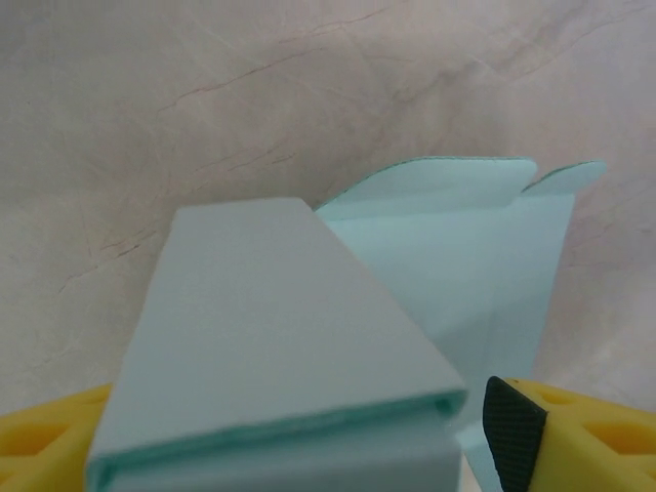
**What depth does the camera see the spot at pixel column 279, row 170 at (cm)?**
17 centimeters.

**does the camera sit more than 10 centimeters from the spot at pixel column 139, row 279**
Yes.

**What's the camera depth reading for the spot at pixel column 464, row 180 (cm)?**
21 centimeters.

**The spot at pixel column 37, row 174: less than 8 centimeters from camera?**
No.

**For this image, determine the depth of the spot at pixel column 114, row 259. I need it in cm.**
15 centimeters.

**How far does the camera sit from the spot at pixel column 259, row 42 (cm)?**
16 centimeters.

